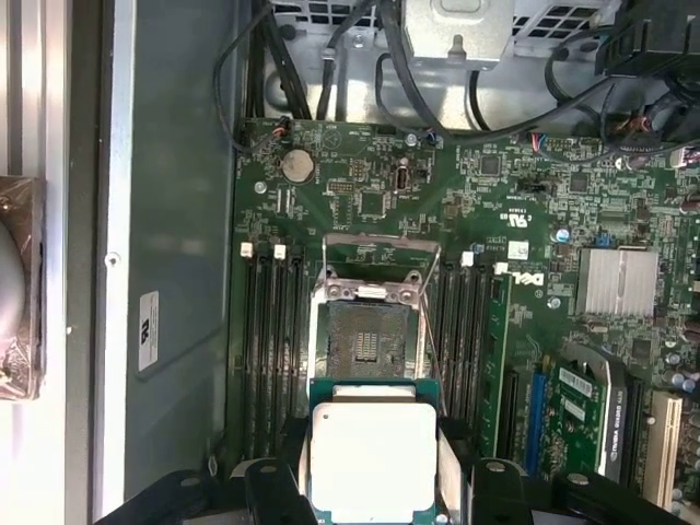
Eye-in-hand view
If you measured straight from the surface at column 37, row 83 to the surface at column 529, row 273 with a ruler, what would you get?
36.5 cm
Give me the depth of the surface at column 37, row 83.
30.2 cm
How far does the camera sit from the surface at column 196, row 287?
22.8 cm
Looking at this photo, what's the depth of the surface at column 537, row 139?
26.0 cm
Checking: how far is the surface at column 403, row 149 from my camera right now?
27.9 cm
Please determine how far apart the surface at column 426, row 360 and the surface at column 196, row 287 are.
15.3 cm
